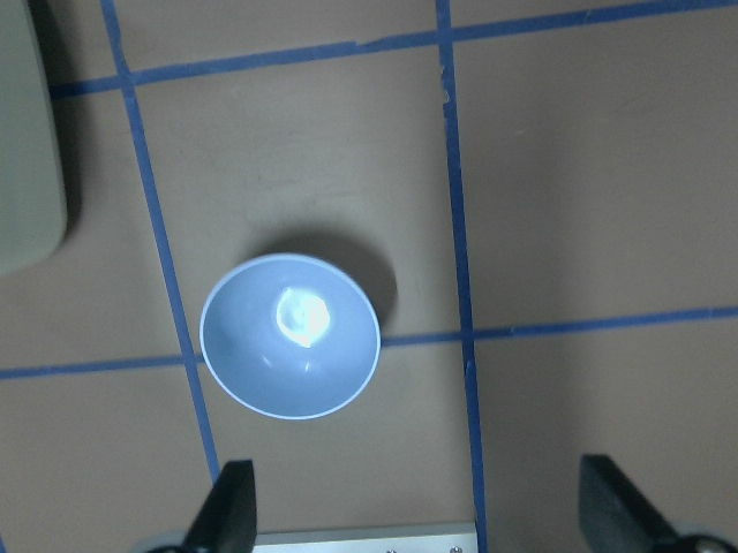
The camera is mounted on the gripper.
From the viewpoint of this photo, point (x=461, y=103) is 39cm away.
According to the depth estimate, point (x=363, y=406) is 48cm from the camera.
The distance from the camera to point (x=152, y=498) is 51cm.
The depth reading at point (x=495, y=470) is 49cm.
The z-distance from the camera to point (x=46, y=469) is 51cm.
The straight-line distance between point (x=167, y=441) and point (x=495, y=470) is 30cm.
